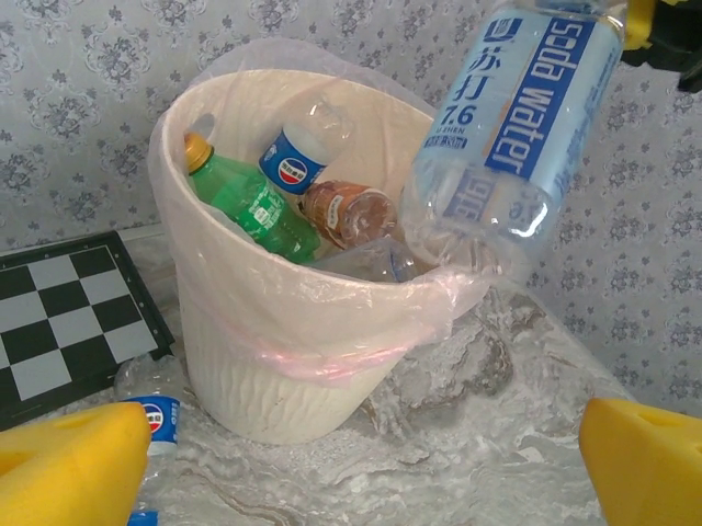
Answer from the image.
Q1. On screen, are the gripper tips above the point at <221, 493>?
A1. Yes.

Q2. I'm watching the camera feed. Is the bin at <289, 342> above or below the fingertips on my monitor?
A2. The bin at <289, 342> appears above the fingertips in the frame.

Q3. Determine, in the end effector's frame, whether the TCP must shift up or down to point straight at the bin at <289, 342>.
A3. You'd move down.

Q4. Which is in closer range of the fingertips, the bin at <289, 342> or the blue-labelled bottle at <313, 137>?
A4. The bin is the closer one.

